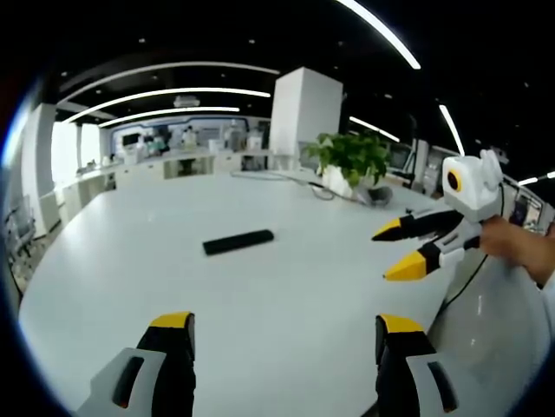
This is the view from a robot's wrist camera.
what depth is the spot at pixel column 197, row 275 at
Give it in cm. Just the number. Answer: 26.8
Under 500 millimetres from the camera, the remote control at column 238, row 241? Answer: Yes.
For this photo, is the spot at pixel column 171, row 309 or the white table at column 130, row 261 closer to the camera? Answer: spot at pixel column 171, row 309
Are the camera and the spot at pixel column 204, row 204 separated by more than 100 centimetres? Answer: No.
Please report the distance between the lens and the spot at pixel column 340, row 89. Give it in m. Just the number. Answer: 2.814
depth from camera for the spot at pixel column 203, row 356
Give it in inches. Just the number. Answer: 5.9
